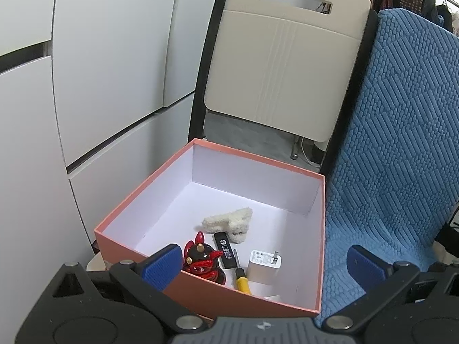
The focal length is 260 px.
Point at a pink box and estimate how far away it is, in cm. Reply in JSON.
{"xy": [211, 300], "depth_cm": 29.4}
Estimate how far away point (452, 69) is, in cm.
40.6
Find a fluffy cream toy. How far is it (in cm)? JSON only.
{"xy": [228, 224], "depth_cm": 49.2}
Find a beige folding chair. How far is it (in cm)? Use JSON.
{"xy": [283, 59], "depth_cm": 48.4}
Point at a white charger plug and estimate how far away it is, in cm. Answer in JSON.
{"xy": [264, 266], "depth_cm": 40.3}
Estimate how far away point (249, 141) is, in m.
1.84
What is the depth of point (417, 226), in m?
0.59
